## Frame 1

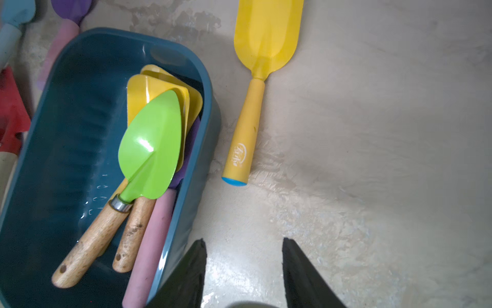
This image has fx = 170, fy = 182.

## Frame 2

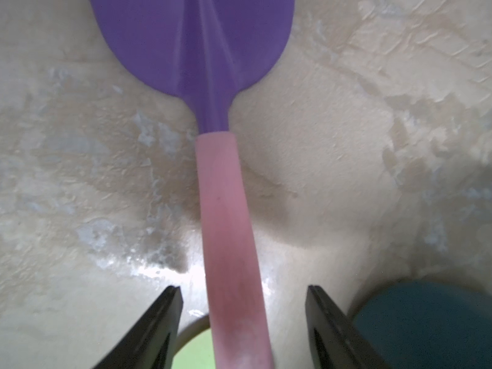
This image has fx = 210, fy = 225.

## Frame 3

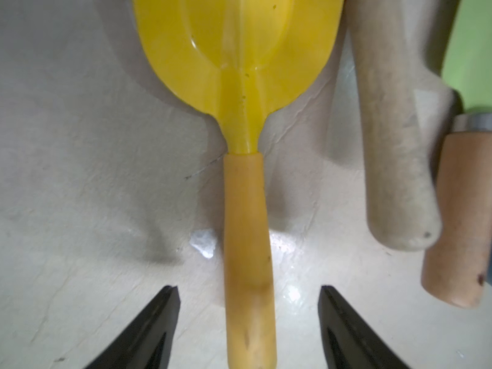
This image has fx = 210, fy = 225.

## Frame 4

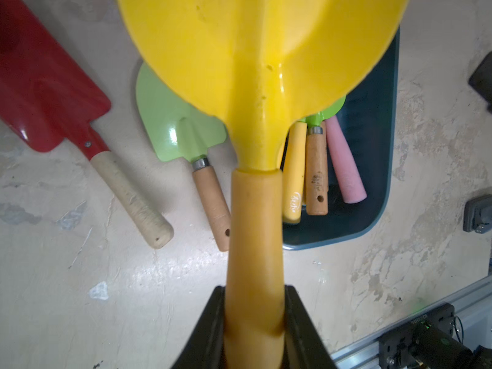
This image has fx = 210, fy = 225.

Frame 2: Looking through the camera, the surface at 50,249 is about 3.6 in away.
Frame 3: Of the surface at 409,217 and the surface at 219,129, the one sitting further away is the surface at 219,129.
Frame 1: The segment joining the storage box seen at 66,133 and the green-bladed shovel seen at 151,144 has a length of 3.9 in.
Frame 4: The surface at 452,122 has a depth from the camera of 13.7 in.
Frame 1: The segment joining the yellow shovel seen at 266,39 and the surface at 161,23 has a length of 5.7 in.
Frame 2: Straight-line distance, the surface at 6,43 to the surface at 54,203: 2.2 in.
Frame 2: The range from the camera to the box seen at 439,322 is 3.7 in.
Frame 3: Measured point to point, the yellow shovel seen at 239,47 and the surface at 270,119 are 1.1 in apart.
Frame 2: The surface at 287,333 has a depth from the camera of 5.0 in.
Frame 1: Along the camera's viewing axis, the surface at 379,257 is 6.4 in out.
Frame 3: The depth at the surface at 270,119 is 3.6 in.
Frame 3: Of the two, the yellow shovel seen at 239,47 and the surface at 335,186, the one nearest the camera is the yellow shovel seen at 239,47.
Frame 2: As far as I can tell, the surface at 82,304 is 4.0 in from the camera.
